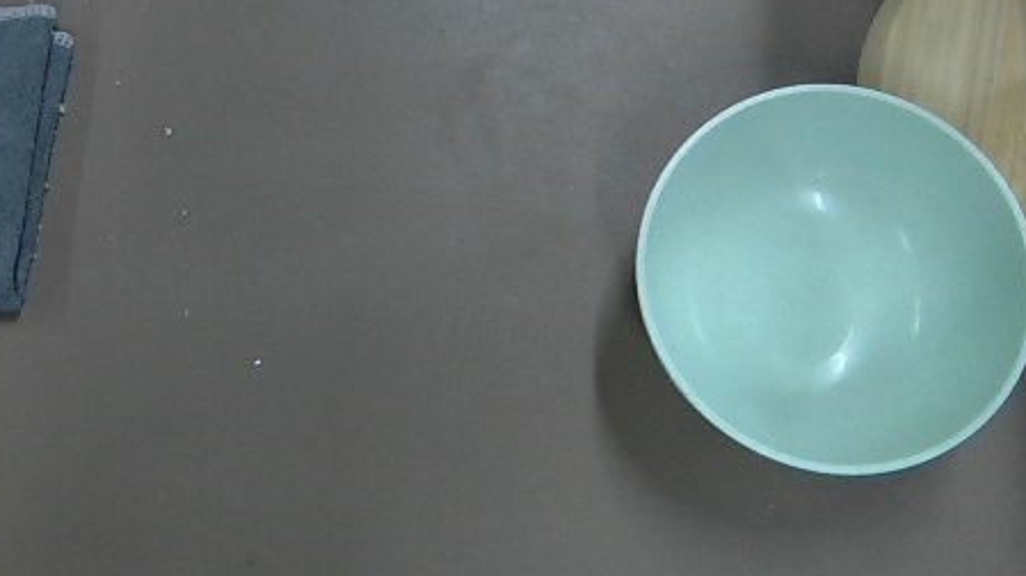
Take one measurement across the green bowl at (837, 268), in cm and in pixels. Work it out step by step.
Actual size: about 13.3 cm
Edges: (694, 135), (981, 423)
Apparent size = sqrt((981 - 694)^2 + (423 - 135)^2) = 407 px
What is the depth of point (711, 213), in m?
0.392
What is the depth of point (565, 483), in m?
0.401
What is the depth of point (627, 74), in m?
0.430
